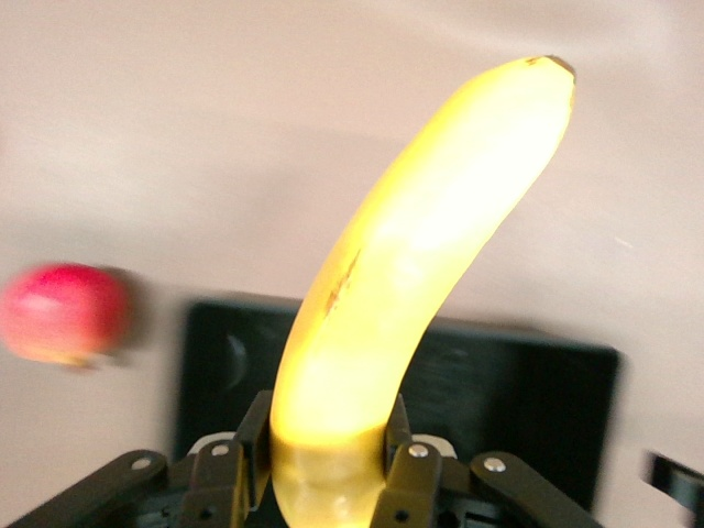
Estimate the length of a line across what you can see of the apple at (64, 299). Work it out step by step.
Actual size ≈ 7.5 cm
Endpoints: (64, 263), (64, 363)
Apparent size = 363 - 263 = 100 px
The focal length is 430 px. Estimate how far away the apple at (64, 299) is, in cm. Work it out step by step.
Distance from the camera = focal length · actual size / apparent size = 430 · 7.5 / 100 = 32.2 cm
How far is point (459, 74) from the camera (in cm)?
37.8
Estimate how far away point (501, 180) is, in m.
0.12
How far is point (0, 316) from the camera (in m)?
0.36
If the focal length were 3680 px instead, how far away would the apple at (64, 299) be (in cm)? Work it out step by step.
Distance from the camera = focal length · actual size / apparent size = 3680 · 7.5 / 100 = 276.0 cm
